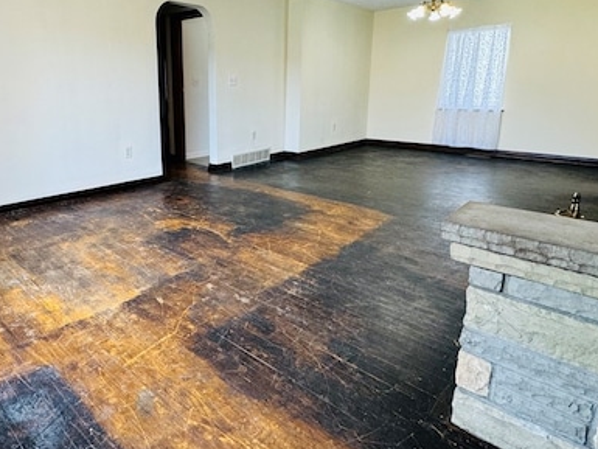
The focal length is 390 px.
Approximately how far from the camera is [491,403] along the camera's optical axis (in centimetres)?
153

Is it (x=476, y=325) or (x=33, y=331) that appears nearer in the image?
(x=476, y=325)

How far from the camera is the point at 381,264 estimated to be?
9.41 ft

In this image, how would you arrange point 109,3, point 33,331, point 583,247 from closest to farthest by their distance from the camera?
point 583,247, point 33,331, point 109,3

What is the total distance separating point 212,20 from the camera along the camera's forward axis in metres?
4.54

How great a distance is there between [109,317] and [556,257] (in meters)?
1.91

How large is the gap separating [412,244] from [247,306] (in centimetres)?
155

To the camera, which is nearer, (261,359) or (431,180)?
(261,359)

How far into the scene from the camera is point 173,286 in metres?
2.36

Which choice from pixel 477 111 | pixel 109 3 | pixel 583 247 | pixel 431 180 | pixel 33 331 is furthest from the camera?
pixel 477 111

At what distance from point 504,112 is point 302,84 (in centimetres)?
322

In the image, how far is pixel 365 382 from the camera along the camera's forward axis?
180 cm

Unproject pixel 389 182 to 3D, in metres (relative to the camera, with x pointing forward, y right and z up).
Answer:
(5.15, 1.07, 0.57)

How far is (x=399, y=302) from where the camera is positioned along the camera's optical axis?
244 centimetres

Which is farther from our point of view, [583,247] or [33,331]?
[33,331]

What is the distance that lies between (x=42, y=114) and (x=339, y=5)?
5024 mm

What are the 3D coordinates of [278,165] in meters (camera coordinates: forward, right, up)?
(5.86, -0.35, 0.92)

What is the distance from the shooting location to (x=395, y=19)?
707 centimetres

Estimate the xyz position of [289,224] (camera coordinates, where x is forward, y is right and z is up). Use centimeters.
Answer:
(350, -12, 3)

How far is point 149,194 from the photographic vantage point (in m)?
4.10

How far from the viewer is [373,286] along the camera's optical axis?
2577mm

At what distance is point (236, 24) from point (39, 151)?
304 cm

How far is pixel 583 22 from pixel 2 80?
727 cm
